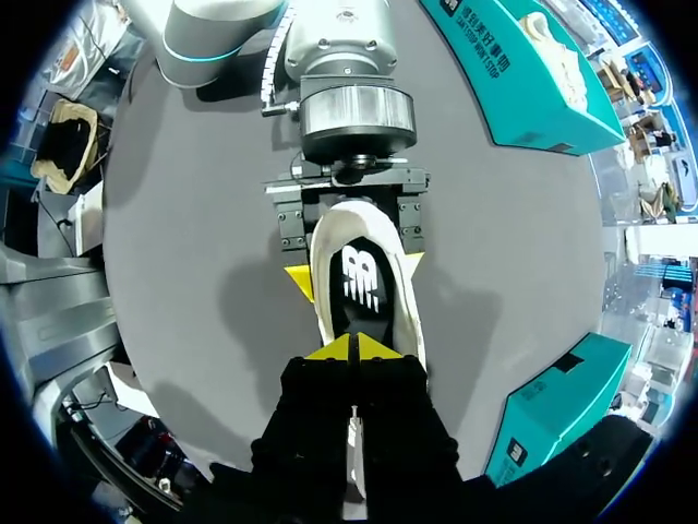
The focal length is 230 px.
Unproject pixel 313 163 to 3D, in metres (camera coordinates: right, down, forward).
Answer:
(-0.031, -0.068, 0.167)

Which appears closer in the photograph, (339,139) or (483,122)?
(339,139)

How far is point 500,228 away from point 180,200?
15.94 inches

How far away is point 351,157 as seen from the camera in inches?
4.80

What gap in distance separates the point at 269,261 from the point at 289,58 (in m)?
0.196

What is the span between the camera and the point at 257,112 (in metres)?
0.226

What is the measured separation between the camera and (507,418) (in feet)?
0.834

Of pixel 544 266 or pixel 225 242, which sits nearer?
pixel 225 242

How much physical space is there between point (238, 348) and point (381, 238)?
0.219 meters

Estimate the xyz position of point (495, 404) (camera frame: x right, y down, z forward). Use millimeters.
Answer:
(236, 255, 267)

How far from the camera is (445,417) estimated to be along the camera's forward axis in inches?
10.17

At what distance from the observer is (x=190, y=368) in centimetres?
22.5

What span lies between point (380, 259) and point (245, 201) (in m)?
0.156

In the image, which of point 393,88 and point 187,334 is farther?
point 187,334

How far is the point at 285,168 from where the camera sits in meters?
0.232

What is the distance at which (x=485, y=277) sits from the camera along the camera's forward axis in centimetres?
25.7

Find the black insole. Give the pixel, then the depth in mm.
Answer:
(364, 285), 200 mm

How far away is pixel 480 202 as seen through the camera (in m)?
0.254
